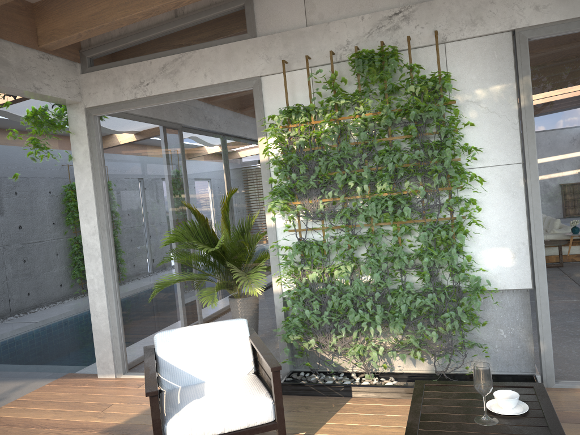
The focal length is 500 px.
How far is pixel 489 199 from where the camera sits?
380cm

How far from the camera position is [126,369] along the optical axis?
16.3 feet

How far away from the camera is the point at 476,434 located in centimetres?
237

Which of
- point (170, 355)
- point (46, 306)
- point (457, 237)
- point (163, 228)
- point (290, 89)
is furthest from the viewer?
point (46, 306)

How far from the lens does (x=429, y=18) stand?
3.81m

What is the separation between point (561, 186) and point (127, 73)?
3.79 m

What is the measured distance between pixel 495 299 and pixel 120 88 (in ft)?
12.3

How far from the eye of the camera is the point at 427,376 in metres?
3.99

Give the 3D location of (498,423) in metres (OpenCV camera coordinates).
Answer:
(1.02, 1.00, 2.44)

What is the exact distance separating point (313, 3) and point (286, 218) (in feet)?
5.85

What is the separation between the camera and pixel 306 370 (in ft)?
14.4

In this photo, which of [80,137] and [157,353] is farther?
[80,137]

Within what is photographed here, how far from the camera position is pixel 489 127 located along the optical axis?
376cm

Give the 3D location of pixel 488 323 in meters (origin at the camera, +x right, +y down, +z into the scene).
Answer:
(1.47, 0.78, 3.73)

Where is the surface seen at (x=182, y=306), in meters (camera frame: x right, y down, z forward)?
(-1.01, 0.84, 4.72)

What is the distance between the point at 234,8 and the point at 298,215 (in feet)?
6.18

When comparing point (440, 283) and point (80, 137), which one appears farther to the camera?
point (80, 137)

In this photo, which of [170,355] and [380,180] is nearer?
[170,355]

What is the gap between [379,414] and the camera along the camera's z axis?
3.58m

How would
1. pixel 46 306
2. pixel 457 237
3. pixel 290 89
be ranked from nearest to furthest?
pixel 457 237
pixel 290 89
pixel 46 306

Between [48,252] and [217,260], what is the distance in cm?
663

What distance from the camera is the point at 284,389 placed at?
4.09 metres

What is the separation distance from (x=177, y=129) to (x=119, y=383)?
246 centimetres
